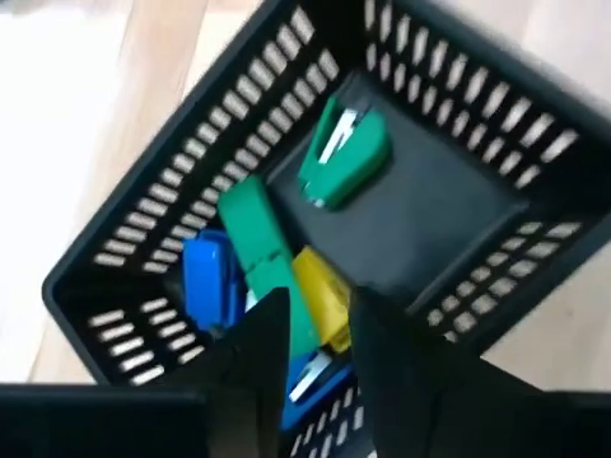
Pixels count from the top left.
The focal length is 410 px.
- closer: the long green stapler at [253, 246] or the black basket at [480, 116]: The black basket.
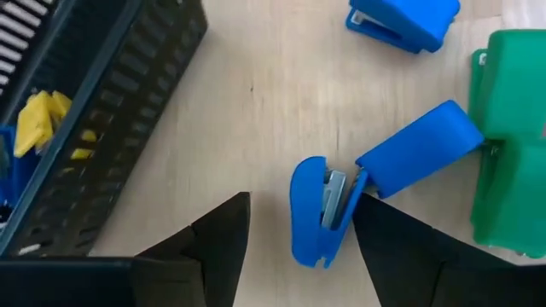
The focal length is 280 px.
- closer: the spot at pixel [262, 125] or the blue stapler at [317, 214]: The blue stapler at [317, 214].
